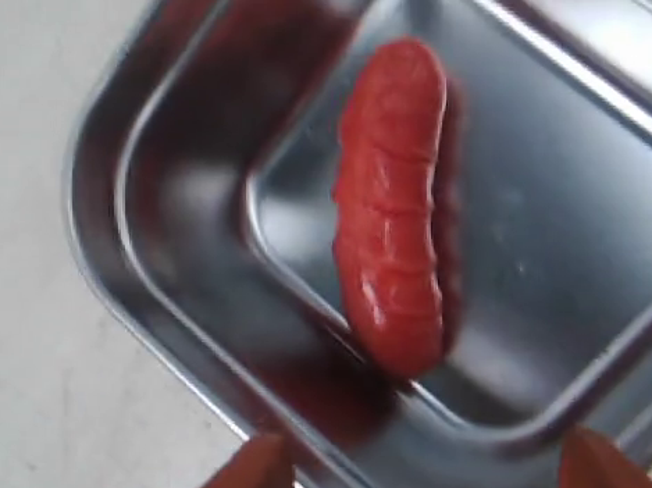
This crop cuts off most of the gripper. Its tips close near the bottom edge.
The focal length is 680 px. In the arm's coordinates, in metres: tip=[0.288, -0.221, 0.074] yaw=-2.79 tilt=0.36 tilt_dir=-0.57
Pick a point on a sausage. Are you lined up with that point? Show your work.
Sausage: pixel (389, 128)
Spot straight below the gripper: (483, 392)
Offset right in the image ≈ -0.022 m
Offset up in the image ≈ 0.072 m
Image right, in the arm's axes = (cos(yaw), sin(yaw)) = (cos(-2.79), sin(-2.79)) = (-0.939, -0.344)
Image up, in the arm's axes = (-sin(yaw), cos(yaw)) = (0.344, -0.939)
Move = offset right × image right + offset up × image up = -0.022 × (-0.939, -0.344) + 0.072 × (0.344, -0.939) = (0.045, -0.060) m
Target = tip + move = (0.288, -0.221) + (0.045, -0.060) = (0.333, -0.281) m
Distance to move = √(0.045² + (-0.060)²) = 0.075 m
Lined up (within 0.02 m)? 0.075 ≥ 0.02, so no
